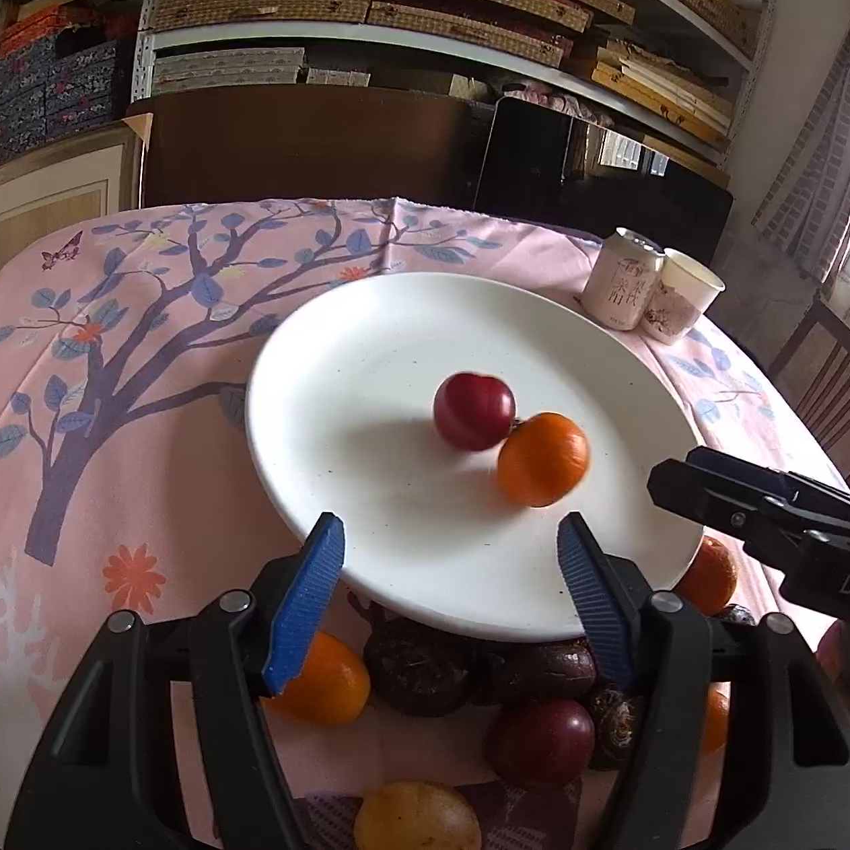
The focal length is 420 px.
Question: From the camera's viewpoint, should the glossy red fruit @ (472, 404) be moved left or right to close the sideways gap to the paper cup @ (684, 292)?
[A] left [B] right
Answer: B

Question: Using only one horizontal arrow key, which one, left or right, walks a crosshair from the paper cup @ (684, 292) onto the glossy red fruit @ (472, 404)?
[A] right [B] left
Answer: B

